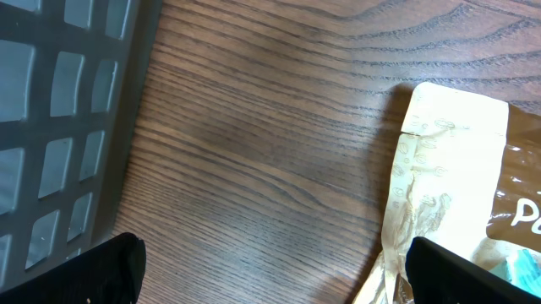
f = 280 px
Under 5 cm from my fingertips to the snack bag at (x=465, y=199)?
no
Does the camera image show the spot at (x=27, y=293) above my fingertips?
no
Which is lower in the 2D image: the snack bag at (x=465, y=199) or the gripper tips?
the gripper tips
